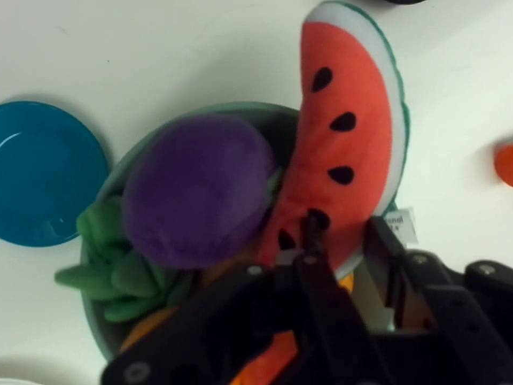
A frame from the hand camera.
Can you tell how far the plush watermelon slice at (342, 178) is from the camera?
~15 centimeters
Can you tell how far the big round purple plush toy is from the camera?
~15 centimeters
What's the actual width across the big round purple plush toy?
~6 centimeters
